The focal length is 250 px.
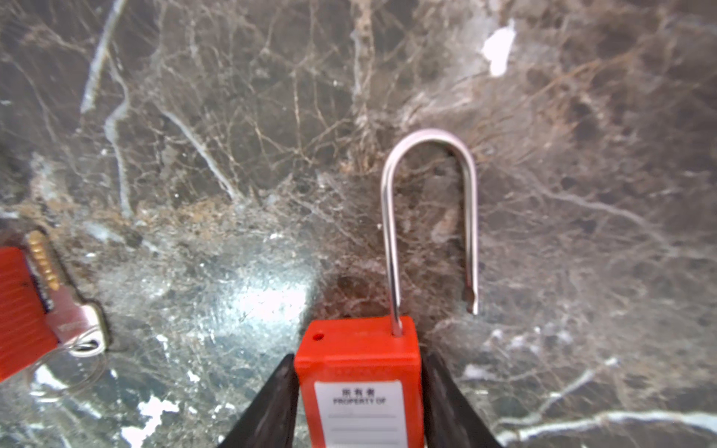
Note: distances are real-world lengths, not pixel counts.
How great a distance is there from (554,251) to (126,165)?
0.148 m

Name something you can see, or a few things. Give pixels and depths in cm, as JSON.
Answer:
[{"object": "red lock", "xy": [359, 388], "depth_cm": 7.7}]

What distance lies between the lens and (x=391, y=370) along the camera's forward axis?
75 mm

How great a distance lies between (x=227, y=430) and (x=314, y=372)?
0.077m

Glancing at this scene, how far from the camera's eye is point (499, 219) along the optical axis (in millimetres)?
81

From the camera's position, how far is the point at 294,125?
3.13 inches

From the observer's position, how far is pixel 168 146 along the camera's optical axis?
85 mm

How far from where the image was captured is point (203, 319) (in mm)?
102

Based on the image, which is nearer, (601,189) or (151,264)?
(601,189)

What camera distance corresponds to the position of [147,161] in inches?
3.45

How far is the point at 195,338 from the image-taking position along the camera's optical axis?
10.5 cm

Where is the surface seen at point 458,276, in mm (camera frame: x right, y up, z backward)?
(35, -17, -87)

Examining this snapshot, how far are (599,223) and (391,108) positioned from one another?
0.238 feet

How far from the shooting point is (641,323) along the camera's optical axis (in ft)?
0.277

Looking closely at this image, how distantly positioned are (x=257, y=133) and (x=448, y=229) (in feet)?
0.226

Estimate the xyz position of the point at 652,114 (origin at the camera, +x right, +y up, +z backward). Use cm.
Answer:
(8.2, 2.9, -6.9)

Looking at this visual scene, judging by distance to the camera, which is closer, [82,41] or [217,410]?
[82,41]
